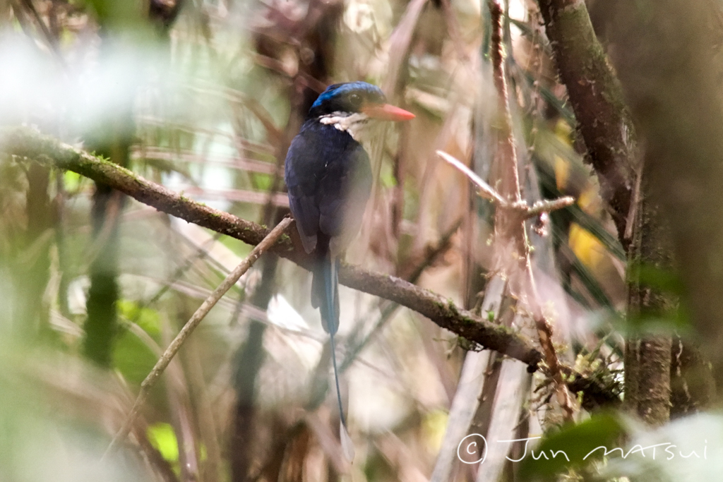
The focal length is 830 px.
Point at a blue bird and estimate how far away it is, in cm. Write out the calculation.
Pixel: (334, 185)
Opposite edges: (342, 85), (342, 437)
Size in the image = 437 - 85 = 352 px
Real size ~ 32.8 cm
Distance from the camera = focal length * real size / size in the image = 830 * 32.8 / 352 = 77.3 cm
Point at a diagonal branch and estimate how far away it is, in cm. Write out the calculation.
Pixel: (190, 328)
Opposite edges: (103, 456), (288, 217)
Size in the image = sqrt((288 - 103)**2 + (456 - 217)**2) = 302 px
Real size ~ 21.7 cm
Distance from the camera = focal length * real size / size in the image = 830 * 21.7 / 302 = 59.6 cm
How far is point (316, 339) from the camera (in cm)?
79.8
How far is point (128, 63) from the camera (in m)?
0.716
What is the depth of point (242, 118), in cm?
88.1
